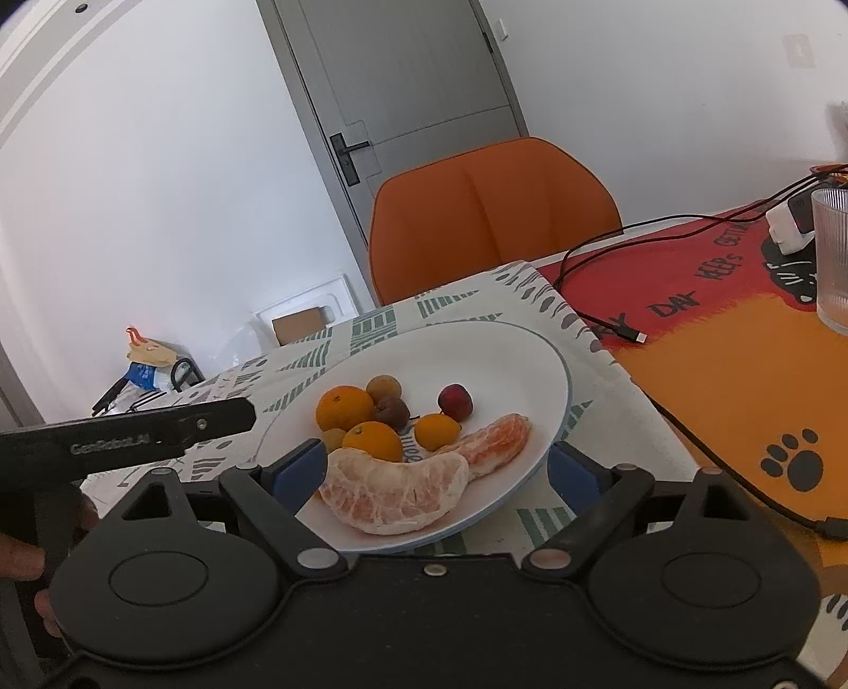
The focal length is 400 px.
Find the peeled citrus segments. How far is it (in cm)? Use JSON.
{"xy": [395, 491], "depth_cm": 19.1}
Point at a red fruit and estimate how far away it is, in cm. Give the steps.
Pixel: (455, 402)
Edge pixels: (442, 390), (471, 415)
Size in pixels = √((471 - 442)² + (415 - 390)²) = 38 px
Physical size ≈ 2.4 cm
Depth = focal length · physical size / size in pixels = 400 · 2.4 / 38 = 25.3 cm
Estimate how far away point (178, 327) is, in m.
1.68
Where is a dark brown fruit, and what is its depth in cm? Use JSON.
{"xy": [392, 411], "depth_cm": 26.2}
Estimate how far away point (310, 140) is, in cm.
140.9
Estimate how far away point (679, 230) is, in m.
0.44
